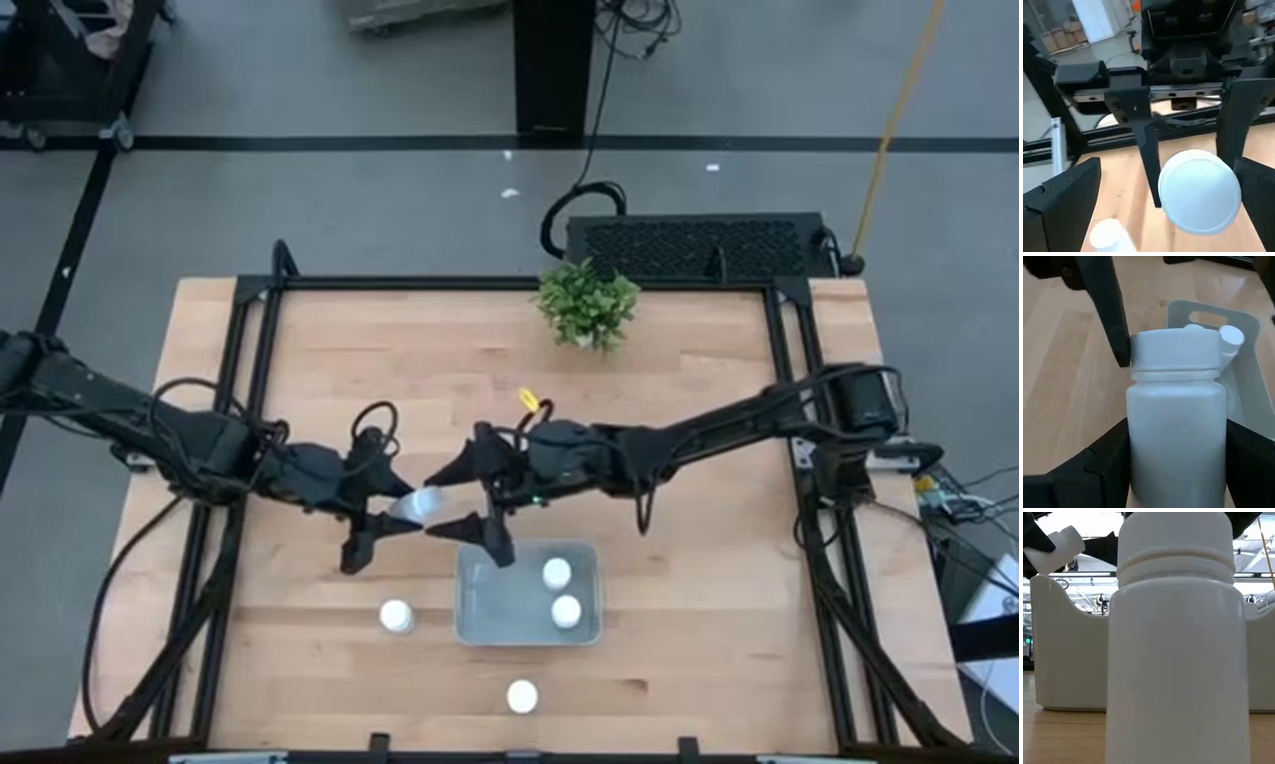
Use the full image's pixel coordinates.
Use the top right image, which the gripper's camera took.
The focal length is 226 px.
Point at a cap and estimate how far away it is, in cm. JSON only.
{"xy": [1200, 190], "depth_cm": 9.9}
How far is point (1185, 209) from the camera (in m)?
0.100
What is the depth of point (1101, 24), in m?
4.825
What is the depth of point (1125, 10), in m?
4.944
